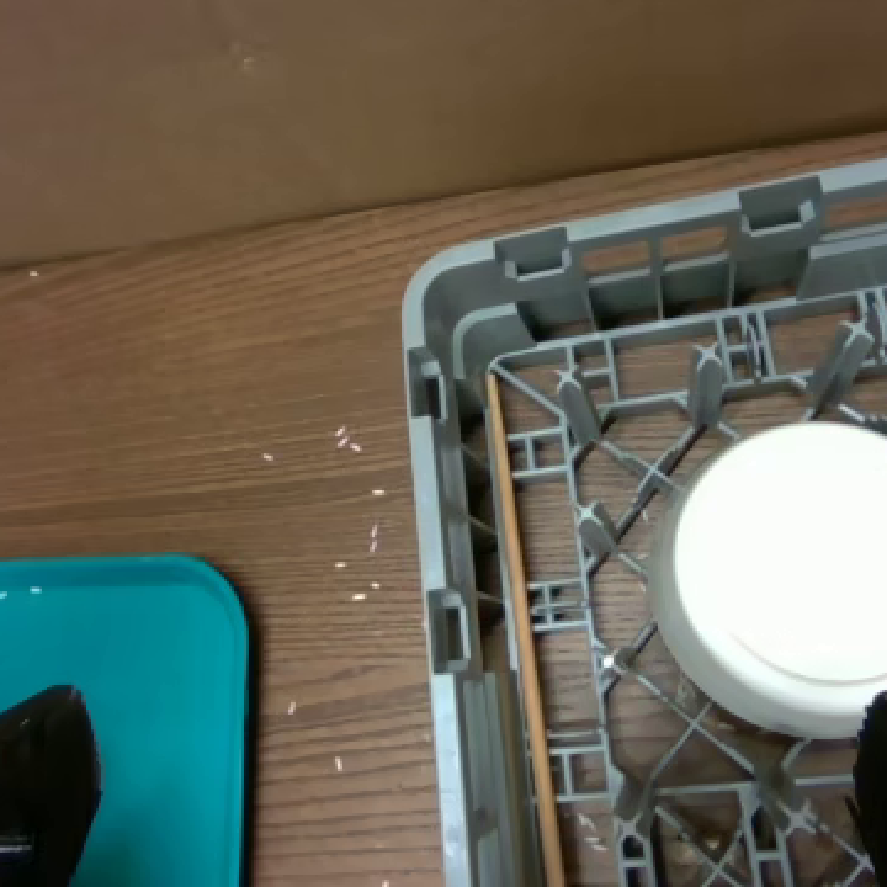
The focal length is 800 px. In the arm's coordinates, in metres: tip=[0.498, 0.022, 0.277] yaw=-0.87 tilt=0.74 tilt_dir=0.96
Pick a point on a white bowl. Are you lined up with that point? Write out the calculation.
White bowl: pixel (816, 555)
Where the gripper would land if it went straight down: (615, 689)
Gap right in the picture ≈ 0.073 m
Gap up in the picture ≈ 0.045 m
Picture right, in the arm's axes = (cos(yaw), sin(yaw)) = (cos(-0.87), sin(-0.87)) = (0.645, -0.764)
Picture up, in the arm's axes = (-sin(yaw), cos(yaw)) = (0.764, 0.645)
Move = gap right * picture right + gap up * picture up = 0.073 * (0.645, -0.764) + 0.045 * (0.764, 0.645) = (0.081, -0.027) m
New position = tip + move = (0.498, 0.022) + (0.081, -0.027) = (0.579, -0.005) m
Distance to move = sqrt(0.081^2 + (-0.027)^2) = 0.085 m
Lined up (within 0.02 m)? 0.085 >= 0.02, so no
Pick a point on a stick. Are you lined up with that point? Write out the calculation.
Stick: pixel (494, 395)
Where the gripper would land if it went straight down: (615, 689)
Gap right in the picture ≈ -0.052 m
Gap up in the picture ≈ 0.137 m
Picture right, in the arm's axes = (cos(yaw), sin(yaw)) = (cos(-0.87), sin(-0.87)) = (0.645, -0.764)
Picture up, in the arm's axes = (-sin(yaw), cos(yaw)) = (0.764, 0.645)
Move = gap right * picture right + gap up * picture up = -0.052 * (0.645, -0.764) + 0.137 * (0.764, 0.645) = (0.071, 0.128) m
New position = tip + move = (0.498, 0.022) + (0.071, 0.128) = (0.569, 0.150) m
Distance to move = sqrt(0.071^2 + 0.128^2) = 0.146 m
Lined up (within 0.02 m)? 0.146 >= 0.02, so no
